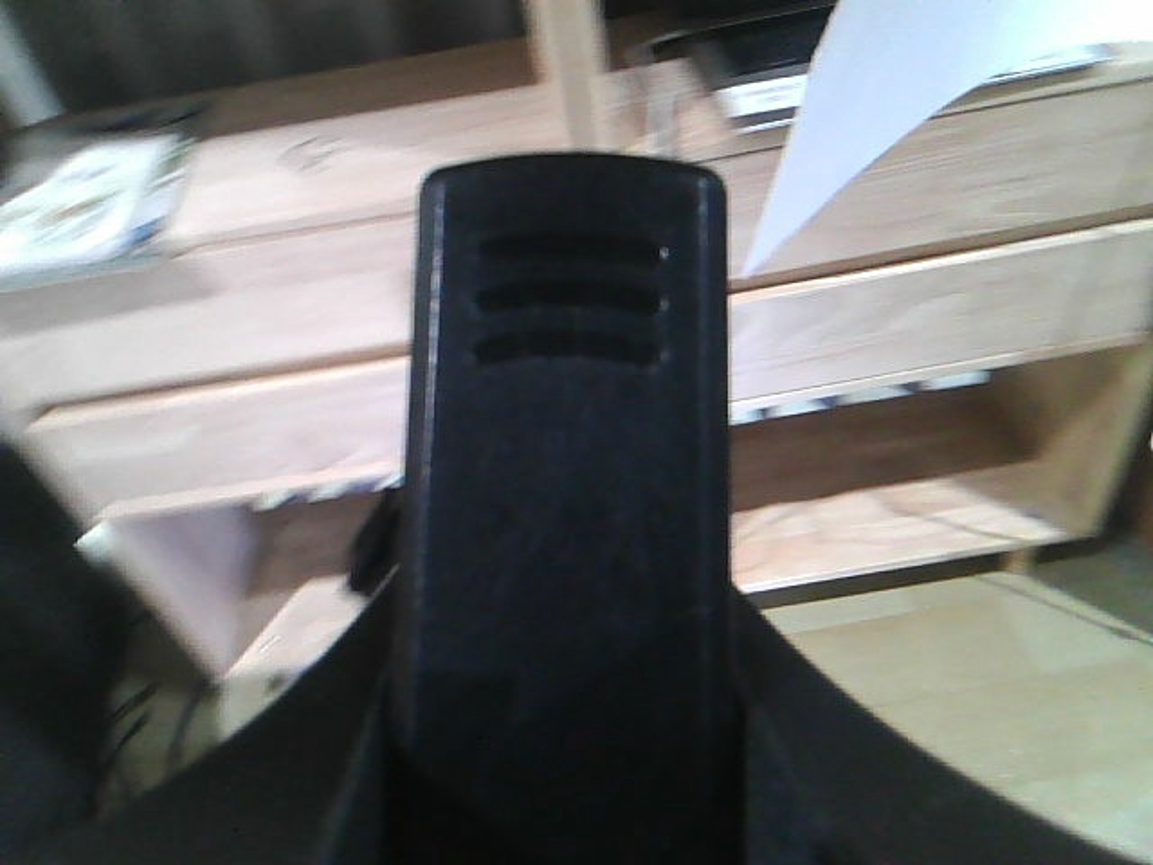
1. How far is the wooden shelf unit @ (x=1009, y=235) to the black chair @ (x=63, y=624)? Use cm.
~121.5 cm
